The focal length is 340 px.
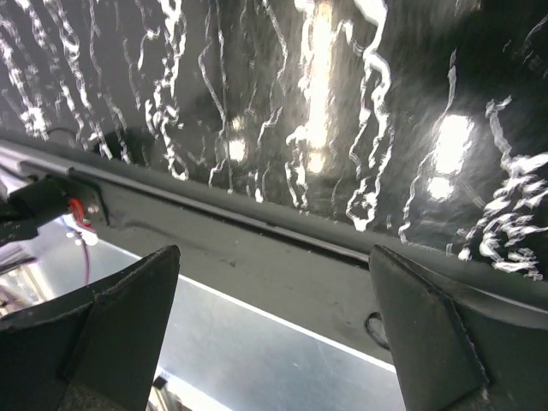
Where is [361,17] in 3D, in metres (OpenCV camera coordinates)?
(0.055, -0.126, 0.219)

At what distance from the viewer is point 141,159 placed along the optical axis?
1.326 feet

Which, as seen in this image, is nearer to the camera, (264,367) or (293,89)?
(293,89)

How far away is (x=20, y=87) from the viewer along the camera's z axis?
0.456 metres

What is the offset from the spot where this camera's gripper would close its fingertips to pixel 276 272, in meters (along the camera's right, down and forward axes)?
(0.001, 0.053, 0.231)

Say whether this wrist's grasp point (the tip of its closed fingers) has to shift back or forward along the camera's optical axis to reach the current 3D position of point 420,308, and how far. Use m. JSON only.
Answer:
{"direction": "back", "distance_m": 0.051}

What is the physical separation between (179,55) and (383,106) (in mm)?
189

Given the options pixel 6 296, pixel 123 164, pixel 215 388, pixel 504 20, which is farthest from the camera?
pixel 6 296

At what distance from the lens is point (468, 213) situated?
24.8 cm

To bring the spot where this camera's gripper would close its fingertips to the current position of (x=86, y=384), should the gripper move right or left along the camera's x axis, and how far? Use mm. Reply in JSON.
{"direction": "left", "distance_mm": 43}

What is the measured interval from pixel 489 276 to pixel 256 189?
217mm

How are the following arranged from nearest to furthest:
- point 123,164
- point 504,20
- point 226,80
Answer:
point 504,20, point 226,80, point 123,164

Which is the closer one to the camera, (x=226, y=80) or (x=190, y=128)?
(x=226, y=80)

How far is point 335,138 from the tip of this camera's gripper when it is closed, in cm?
15.1

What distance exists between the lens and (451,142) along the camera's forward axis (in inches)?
9.03

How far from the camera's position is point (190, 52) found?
29.6 cm

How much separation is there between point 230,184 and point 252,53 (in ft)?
0.436

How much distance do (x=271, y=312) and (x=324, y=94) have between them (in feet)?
0.903

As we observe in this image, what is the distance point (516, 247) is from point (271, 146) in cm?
20.8

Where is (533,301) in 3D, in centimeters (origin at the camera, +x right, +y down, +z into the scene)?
(20.0, 7.3, 25.9)

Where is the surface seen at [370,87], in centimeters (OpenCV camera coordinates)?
(6.6, -8.6, 23.8)

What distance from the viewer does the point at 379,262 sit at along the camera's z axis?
0.136 m

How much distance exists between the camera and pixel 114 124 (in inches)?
15.61

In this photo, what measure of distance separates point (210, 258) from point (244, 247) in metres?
0.067

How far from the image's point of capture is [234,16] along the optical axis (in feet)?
0.854

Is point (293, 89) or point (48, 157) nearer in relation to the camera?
point (293, 89)

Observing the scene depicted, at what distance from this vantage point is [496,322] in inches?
2.58
